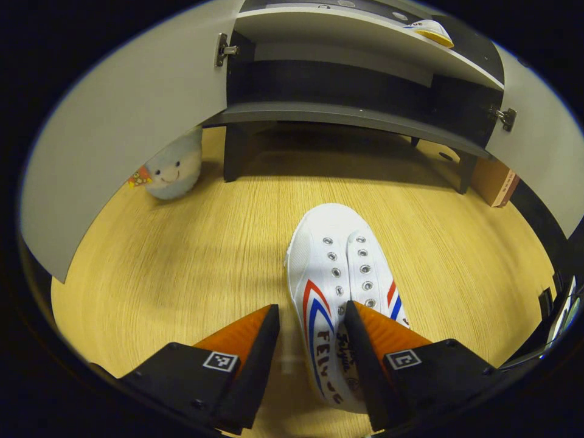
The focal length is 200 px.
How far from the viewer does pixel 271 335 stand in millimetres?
104

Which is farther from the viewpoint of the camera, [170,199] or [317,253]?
[170,199]

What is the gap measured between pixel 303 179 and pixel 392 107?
1.019 feet

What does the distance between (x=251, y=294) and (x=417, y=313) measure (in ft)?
0.560

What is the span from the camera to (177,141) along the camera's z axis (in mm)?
217

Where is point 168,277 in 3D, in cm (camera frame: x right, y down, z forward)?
(-13.9, 7.2, 17.6)

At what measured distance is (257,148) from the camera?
1.293 feet

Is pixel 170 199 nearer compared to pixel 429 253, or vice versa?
pixel 429 253

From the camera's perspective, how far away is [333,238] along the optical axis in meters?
0.167

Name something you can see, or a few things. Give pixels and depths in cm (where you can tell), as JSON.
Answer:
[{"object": "wooden floor", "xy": [176, 267], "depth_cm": 18.6}, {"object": "white shoe", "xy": [334, 267], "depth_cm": 14.6}, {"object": "pale plush toy", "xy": [173, 167], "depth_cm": 24.2}, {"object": "brown cardboard box", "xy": [494, 181]}, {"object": "shoe cabinet", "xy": [347, 115], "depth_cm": 21.0}]

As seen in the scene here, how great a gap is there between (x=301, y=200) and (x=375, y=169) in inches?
7.36

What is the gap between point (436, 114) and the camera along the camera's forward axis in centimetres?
34.2

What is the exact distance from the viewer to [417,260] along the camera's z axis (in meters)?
0.197

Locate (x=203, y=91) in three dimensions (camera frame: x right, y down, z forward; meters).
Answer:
(-0.104, -0.162, 0.157)

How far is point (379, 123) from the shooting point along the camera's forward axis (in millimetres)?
214

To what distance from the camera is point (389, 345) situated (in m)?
0.070

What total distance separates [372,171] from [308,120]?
0.188m

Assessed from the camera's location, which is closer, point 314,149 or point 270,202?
point 270,202
